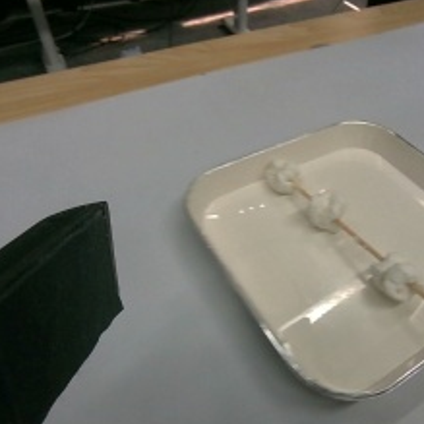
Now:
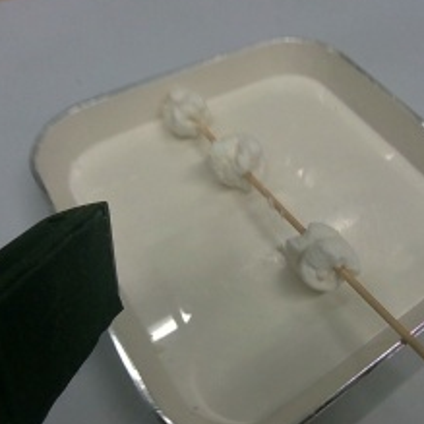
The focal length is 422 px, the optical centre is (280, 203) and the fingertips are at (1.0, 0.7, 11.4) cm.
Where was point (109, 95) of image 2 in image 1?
[230, 162]
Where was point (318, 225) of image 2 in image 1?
[394, 254]
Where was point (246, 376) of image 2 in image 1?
[349, 360]
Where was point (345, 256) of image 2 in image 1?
[416, 275]
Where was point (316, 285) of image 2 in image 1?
[396, 296]
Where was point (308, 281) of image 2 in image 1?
[390, 293]
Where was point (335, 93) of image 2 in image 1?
[390, 162]
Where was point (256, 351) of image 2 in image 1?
[354, 343]
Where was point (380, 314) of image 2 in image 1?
out of view
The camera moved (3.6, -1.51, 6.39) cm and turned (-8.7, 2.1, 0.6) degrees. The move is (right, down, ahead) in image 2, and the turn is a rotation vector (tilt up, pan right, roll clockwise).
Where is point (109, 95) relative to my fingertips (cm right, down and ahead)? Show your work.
Same point in image 1: (230, 162)
Lens distortion: small
With the camera's turn undone = (230, 162) rotated by (8.7, -2.1, -0.6) degrees = (212, 96)
Shift in x = 212 − 109 = 103 px
Pixels from centre = 212 − 280 = -68 px
Depth = (focal length × move right − pixels from centre × move ahead) / shift = (422 × 3.6 − (-68) × 6.39) / 103 = (1519.2 − (-434.52)) / 103 = 1953.72 / 103 = 19.0 cm
Right of the camera = (x − centre x) × depth / focal length = (109 − 280) × 19.0 / 422 = -7.7 cm
Down from the camera = (y − centre y) × depth / focal length = (95 − 203) × 19.0 / 422 = -4.9 cm
From the fingertips = (right, down, depth) − fingertips = (-7.7, -4.9, 19.0) − (1.0, 0.7, 11.4) = (-8.7, -5.6, 7.6) cm
Between the fingers? no
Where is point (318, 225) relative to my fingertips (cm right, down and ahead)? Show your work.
Same point in image 1: (394, 254)
Lens distortion: small
With the camera's turn undone = (394, 254) rotated by (8.7, -2.1, -0.6) degrees = (377, 188)
Shift in x = 377 − 318 = 59 px
Pixels from centre = 377 − 280 = 97 px
Depth = (focal length × move right − pixels from centre × move ahead) / shift = (422 × 3.6 − 97 × 6.39) / 59 = (1519.2 − 619.83) / 59 = 899.37 / 59 = 15.2 cm
Right of the camera = (x − centre x) × depth / focal length = (318 − 280) × 15.2 / 422 = 1.4 cm
Down from the camera = (y − centre y) × depth / focal length = (225 − 203) × 15.2 / 422 = 0.8 cm
From the fingertips = (right, down, depth) − fingertips = (1.4, 0.8, 15.2) − (1.0, 0.7, 11.4) = (0.4, 0.1, 3.8) cm
Between the fingers? no
